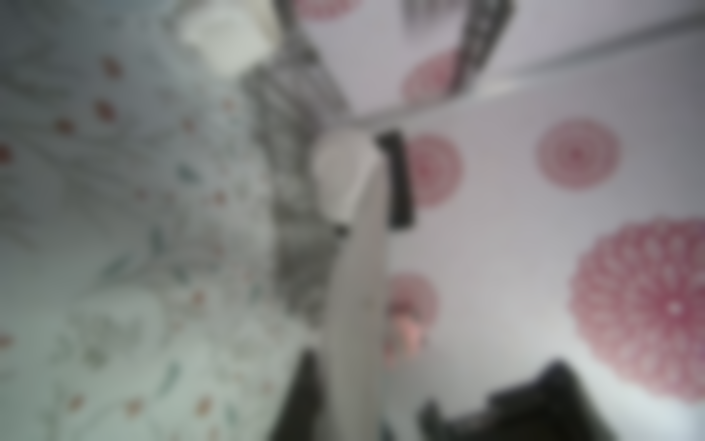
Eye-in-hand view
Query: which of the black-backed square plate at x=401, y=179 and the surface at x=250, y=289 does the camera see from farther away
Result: black-backed square plate at x=401, y=179
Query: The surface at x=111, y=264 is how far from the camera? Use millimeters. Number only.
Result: 172
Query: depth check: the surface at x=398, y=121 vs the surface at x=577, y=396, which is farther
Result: surface at x=398, y=121
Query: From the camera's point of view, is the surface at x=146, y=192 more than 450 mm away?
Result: no
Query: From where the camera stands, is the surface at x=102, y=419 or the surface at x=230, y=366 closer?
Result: surface at x=102, y=419
